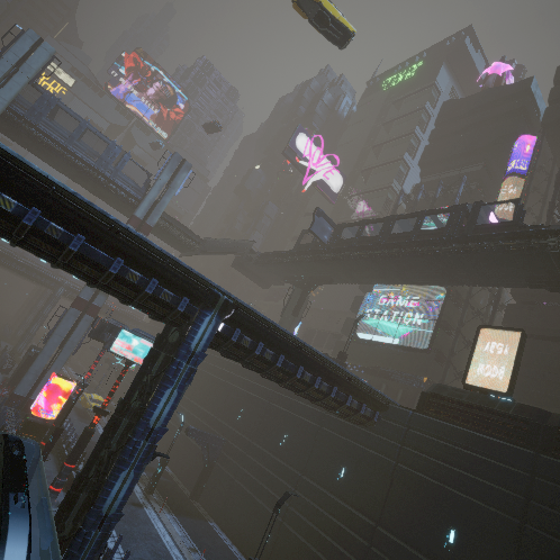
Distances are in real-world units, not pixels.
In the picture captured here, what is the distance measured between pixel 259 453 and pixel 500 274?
21305mm

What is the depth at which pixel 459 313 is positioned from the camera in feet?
115

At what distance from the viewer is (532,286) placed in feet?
74.0

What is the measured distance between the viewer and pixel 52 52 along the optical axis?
102ft

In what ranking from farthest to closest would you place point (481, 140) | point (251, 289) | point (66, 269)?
point (251, 289), point (481, 140), point (66, 269)

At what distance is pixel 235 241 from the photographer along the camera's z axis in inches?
1711

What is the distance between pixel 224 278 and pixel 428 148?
153 ft

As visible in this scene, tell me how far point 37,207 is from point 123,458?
8651 millimetres

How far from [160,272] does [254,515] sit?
19455mm

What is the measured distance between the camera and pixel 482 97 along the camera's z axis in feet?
153

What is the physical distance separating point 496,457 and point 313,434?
11.1 metres

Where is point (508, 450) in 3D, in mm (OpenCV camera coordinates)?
(10214, 7610, 15562)

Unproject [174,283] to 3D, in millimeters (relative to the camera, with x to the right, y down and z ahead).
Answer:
(-3847, 162, 13337)

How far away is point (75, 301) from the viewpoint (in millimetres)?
32104

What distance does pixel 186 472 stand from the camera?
31.3m

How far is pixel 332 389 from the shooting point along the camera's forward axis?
18225 millimetres

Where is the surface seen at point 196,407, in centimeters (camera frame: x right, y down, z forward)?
(-821, 1260, 3534)

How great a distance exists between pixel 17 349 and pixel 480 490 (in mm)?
58101

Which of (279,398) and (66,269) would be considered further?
(279,398)

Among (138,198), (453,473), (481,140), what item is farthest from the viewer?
(481,140)

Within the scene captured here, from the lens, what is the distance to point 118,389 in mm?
52868

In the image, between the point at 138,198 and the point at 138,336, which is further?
the point at 138,198

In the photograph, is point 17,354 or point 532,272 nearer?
point 532,272
